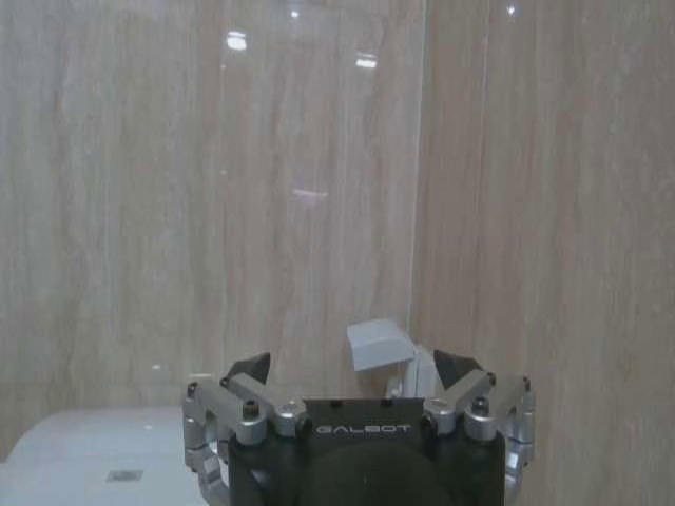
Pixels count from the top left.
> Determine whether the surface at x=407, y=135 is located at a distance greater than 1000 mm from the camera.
No.
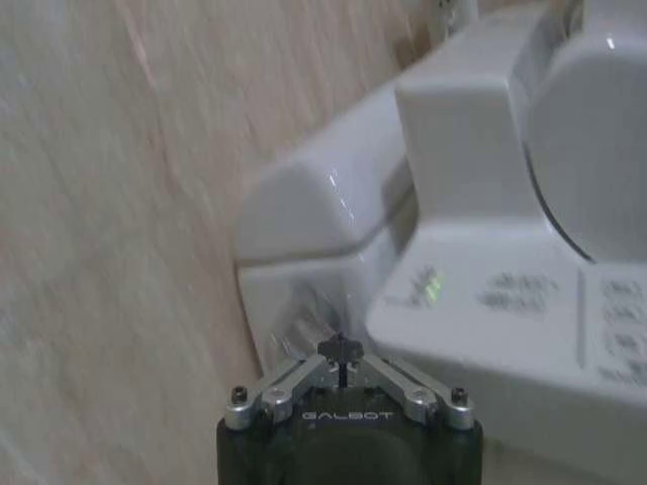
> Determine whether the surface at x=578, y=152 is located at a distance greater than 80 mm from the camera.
Yes.
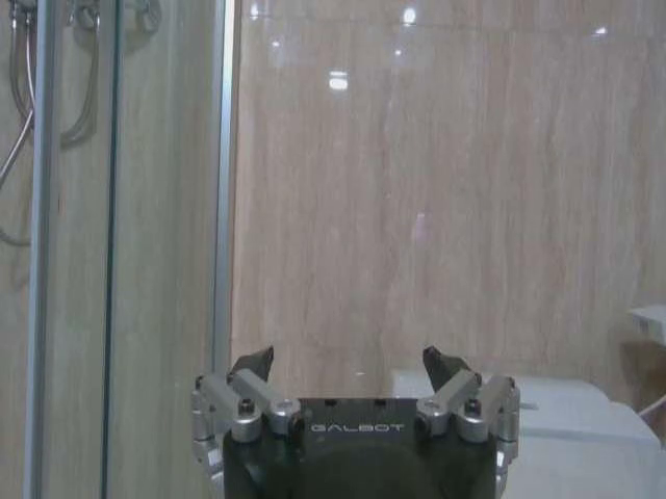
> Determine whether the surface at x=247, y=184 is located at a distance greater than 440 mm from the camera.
Yes.
